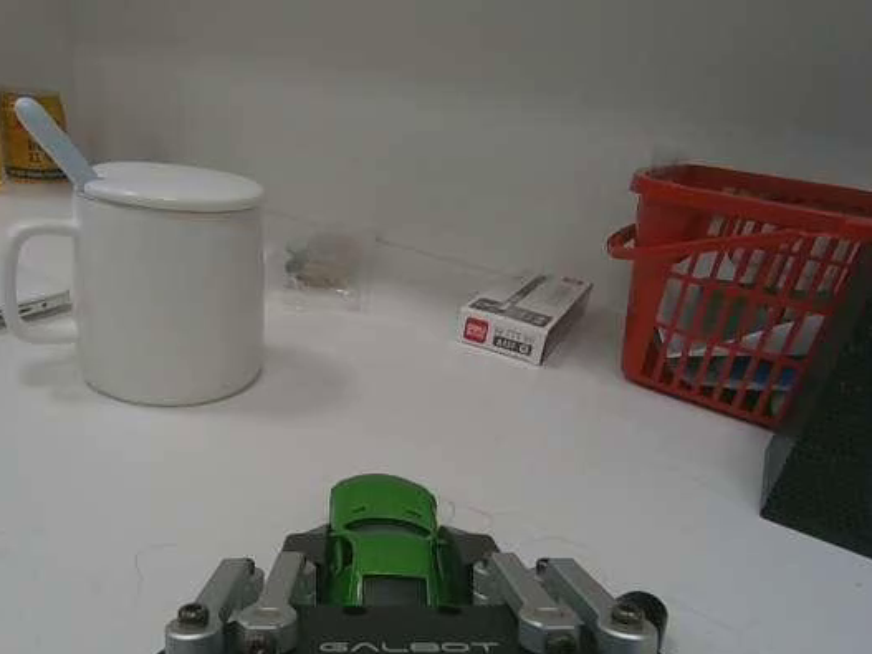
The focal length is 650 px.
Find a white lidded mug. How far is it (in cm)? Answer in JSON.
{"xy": [171, 278], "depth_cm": 27.5}
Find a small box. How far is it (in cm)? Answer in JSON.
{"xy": [525, 317], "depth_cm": 40.8}
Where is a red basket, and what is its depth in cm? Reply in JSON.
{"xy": [753, 290], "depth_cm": 32.3}
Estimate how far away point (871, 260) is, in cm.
25.4
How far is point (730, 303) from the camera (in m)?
0.334
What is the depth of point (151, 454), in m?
0.267
